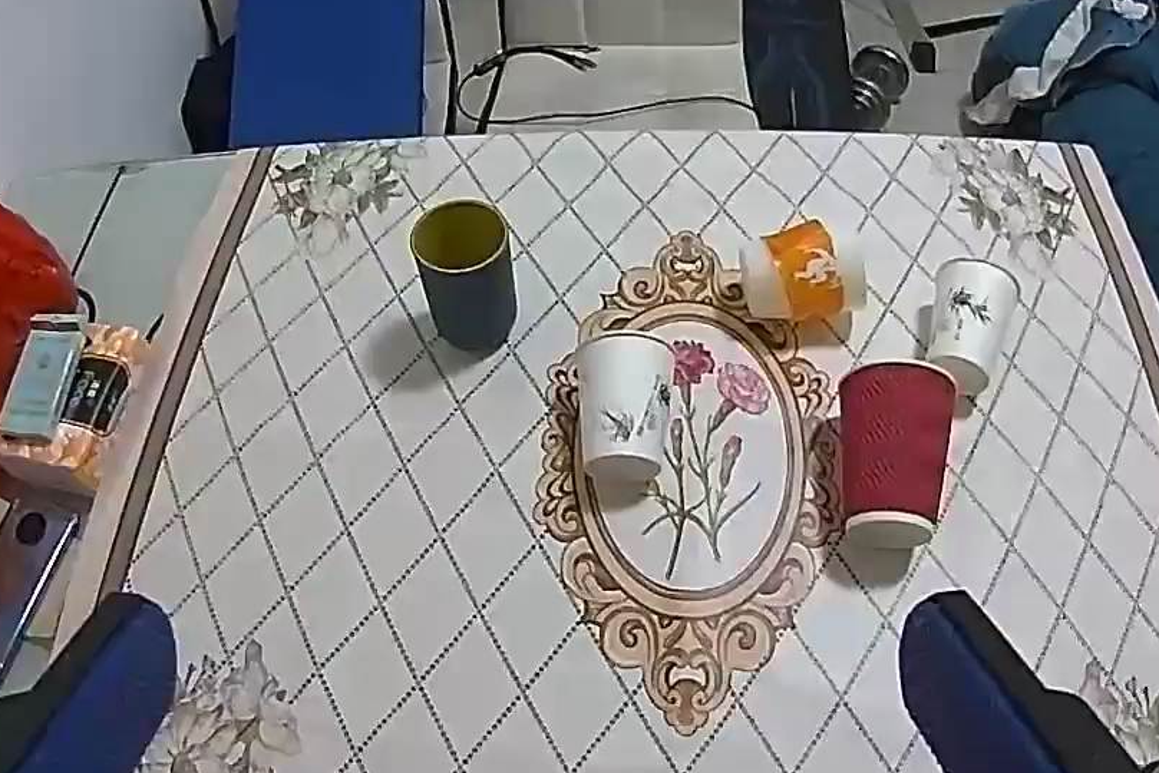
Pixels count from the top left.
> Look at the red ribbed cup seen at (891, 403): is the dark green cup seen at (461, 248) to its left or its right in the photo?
Left
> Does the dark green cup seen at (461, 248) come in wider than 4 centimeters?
Yes
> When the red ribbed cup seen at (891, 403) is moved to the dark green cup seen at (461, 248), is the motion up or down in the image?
Up
